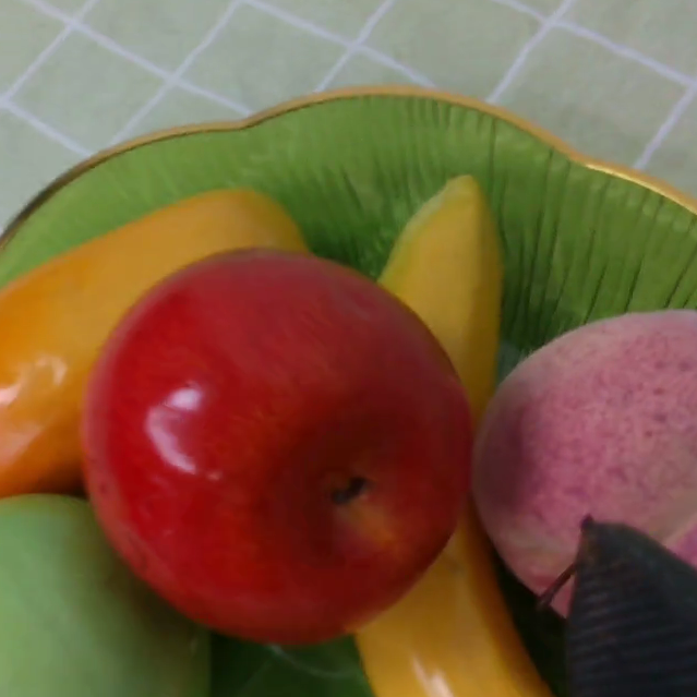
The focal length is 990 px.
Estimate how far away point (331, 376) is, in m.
0.18
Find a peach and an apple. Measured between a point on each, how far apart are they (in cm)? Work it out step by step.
Peach: at (675, 425), depth: about 19.7 cm
Apple: at (278, 409), depth: about 17.9 cm
Gap in the image plane: about 8.0 cm
Depth gap = 19.7 - 17.9 = 1.8 cm
Straight-line distance = sqrt(gap in the image plane^2 + depth gap^2) = sqrt(8.0^2 + 1.8^2) = 8.2 cm
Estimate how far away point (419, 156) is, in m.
0.28
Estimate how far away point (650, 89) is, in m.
0.31
